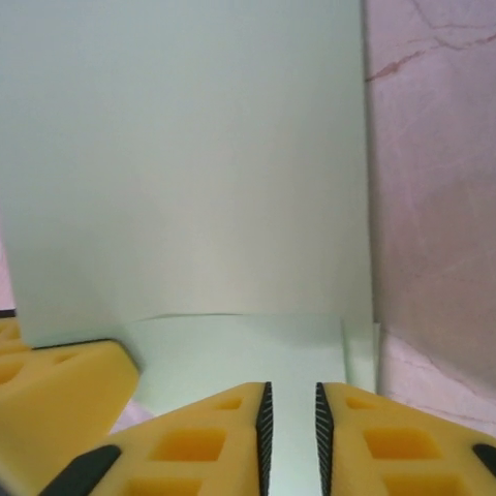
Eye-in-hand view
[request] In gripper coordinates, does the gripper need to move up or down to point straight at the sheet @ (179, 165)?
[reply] up
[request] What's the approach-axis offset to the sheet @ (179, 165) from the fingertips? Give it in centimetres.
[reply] 3 centimetres
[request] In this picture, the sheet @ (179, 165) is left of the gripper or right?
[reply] left
